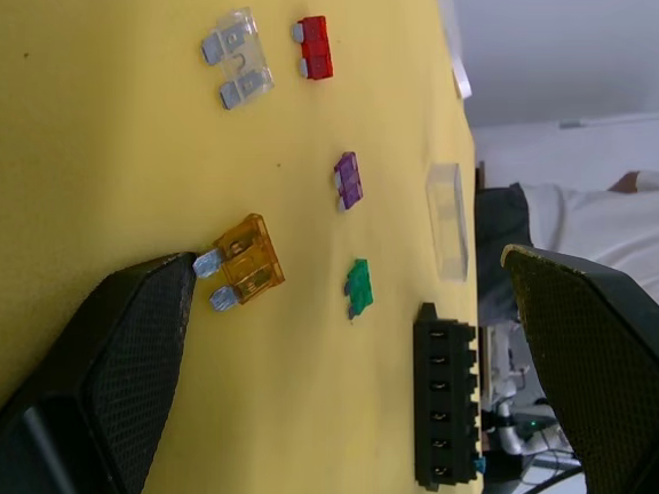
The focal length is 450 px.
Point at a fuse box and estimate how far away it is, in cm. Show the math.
Position in the image: (446, 407)
Endpoints: (414, 397), (473, 396)
Span in the image = sqrt((473 - 414)^2 + (397 - 396)^2) = 59 px
True span ≈ 3.7 cm
Depth = focal length * true span / span in the image = 450 * 3.7 / 59 = 28.2 cm
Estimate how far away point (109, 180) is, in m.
0.078
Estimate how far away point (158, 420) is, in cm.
7.5
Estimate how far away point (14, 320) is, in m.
0.062
